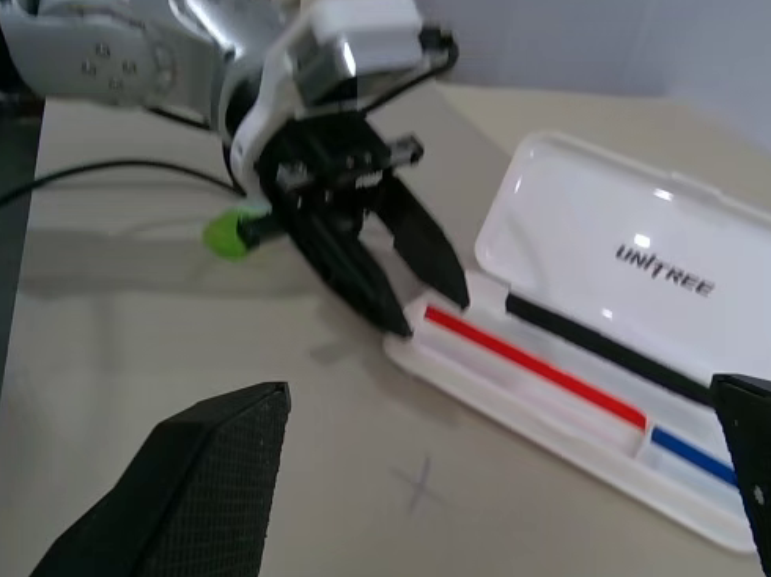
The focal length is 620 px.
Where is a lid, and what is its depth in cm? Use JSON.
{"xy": [693, 277], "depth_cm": 33.9}
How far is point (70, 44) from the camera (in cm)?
27.1
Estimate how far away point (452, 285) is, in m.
0.314
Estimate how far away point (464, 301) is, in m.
0.317
